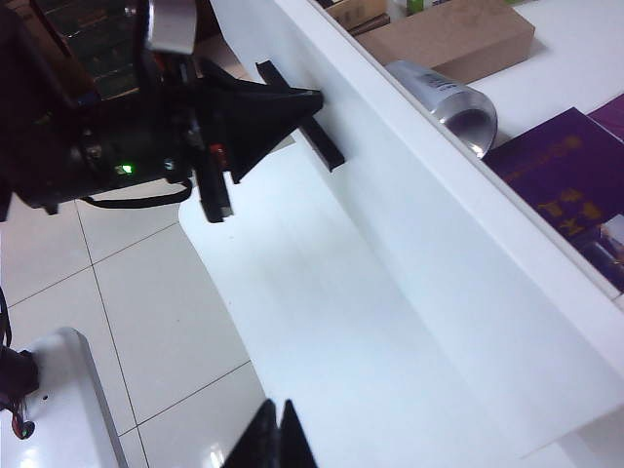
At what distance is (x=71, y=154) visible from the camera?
27.0cm

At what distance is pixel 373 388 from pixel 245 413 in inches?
34.04

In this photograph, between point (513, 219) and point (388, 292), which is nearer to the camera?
point (513, 219)

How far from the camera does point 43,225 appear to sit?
1692 millimetres

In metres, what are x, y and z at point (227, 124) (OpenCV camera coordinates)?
(-0.057, -0.069, 0.281)

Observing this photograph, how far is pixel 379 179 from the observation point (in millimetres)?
293

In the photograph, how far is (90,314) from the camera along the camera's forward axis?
56.99 inches

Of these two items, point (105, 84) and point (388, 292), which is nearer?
point (388, 292)

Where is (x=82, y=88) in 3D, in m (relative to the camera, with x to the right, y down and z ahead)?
(-1.007, -0.618, 1.909)

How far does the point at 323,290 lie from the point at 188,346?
950 mm

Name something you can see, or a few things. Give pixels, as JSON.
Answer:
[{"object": "glossy purple box", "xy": [570, 172]}, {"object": "flat brown cardboard box", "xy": [449, 37]}]

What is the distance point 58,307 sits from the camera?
1480mm

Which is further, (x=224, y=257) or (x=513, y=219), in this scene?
(x=224, y=257)

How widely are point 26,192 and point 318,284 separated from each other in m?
0.32

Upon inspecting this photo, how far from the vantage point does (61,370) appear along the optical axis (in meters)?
0.54

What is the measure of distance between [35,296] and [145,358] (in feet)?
1.66

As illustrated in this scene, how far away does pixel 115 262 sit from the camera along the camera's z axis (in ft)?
5.07

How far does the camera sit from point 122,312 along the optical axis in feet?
4.70
